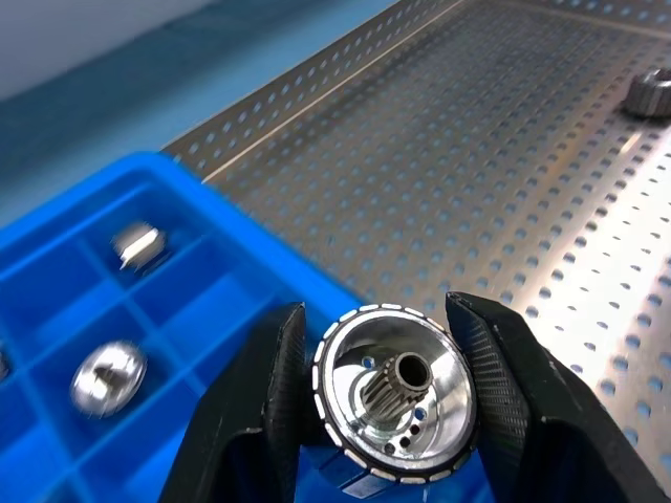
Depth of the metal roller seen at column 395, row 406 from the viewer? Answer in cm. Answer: ~8.1 centimetres
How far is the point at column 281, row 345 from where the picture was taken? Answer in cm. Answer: ~7.9 centimetres
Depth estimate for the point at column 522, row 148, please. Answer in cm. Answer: ~33.8 centimetres
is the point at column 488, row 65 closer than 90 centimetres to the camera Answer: yep
